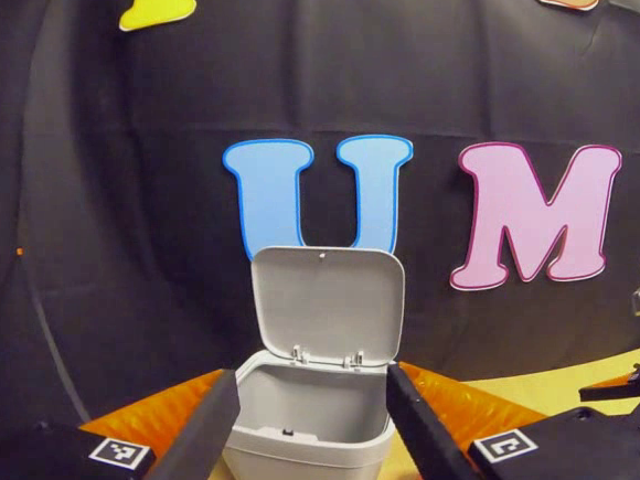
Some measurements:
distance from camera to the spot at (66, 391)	63.7 centimetres.
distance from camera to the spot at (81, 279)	64.9 centimetres.
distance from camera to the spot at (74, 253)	63.3 centimetres.
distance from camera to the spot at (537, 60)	49.7 centimetres.
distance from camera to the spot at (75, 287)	64.2 centimetres.
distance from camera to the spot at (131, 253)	71.4 centimetres.
